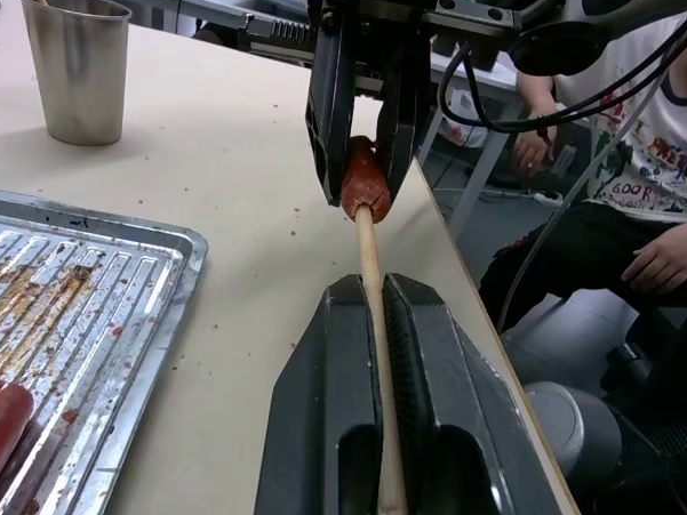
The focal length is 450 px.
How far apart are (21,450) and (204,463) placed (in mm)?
56

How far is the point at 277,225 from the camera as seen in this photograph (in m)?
0.284

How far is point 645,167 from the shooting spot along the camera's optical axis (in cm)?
117.2

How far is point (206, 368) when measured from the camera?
180 millimetres

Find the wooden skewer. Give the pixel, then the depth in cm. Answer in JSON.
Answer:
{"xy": [370, 272], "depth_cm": 10.7}

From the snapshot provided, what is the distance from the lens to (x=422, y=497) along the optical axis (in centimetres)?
6.3

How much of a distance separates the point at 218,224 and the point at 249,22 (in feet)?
0.412

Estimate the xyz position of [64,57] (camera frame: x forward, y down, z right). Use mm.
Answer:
(277, -125, -174)

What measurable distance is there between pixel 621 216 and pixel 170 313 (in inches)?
47.55

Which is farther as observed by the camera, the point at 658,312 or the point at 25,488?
the point at 658,312

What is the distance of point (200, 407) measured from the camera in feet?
0.539

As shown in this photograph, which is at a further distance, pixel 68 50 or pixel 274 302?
pixel 68 50

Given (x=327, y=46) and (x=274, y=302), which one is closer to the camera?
(x=327, y=46)

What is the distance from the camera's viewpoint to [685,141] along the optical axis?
108.7 centimetres

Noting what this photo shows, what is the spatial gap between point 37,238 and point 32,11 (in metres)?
0.148

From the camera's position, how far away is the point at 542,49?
0.316m

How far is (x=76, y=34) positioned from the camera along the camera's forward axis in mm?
270

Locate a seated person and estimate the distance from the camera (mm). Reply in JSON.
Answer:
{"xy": [632, 182], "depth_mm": 1204}

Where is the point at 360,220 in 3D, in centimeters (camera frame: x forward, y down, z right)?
(13.3, -1.0, 0.4)
